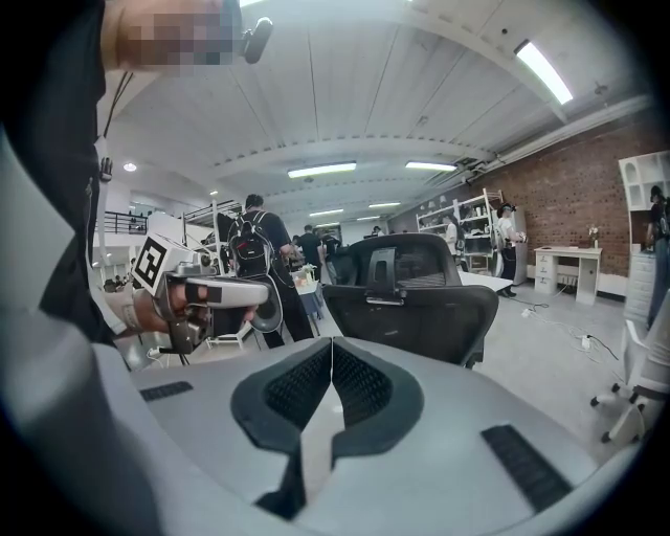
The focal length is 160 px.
Between pixel (384,165) and pixel (218,179), the object deeper in the scene is pixel (384,165).
Between pixel (475,240) and pixel (214,185), the object deeper in the scene is pixel (475,240).
Between pixel (331,334) and pixel (433,192), the object deeper in the scene is pixel (433,192).
